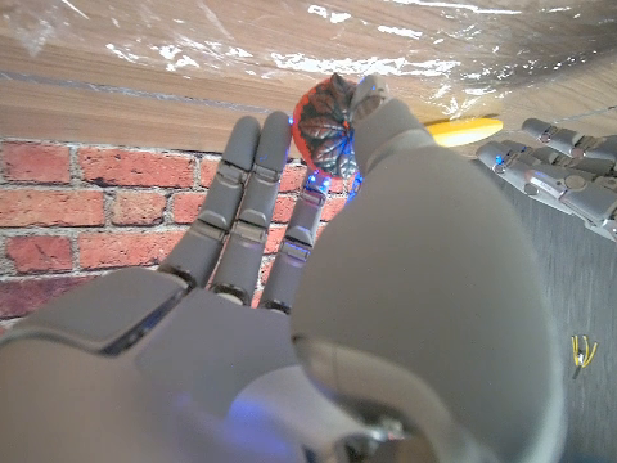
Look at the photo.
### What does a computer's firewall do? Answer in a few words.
Filters network traffic

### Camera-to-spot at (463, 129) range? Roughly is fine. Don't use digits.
Seventeen inches

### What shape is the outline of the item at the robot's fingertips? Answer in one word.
Round

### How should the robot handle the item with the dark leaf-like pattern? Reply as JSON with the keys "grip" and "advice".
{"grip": "gentle pinch", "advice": "Hold it by its edges and move slowly so it doesn't slip."}

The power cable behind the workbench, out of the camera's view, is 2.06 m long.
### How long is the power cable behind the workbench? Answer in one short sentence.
The power cable behind the workbench is 2.06 m long.

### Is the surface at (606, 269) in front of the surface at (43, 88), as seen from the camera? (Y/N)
N

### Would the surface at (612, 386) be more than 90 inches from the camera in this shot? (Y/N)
N

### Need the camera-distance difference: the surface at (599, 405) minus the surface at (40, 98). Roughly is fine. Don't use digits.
Forty-five inches

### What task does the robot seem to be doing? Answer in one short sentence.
The robot seems to be picking up or holding a small object with its fingertips.

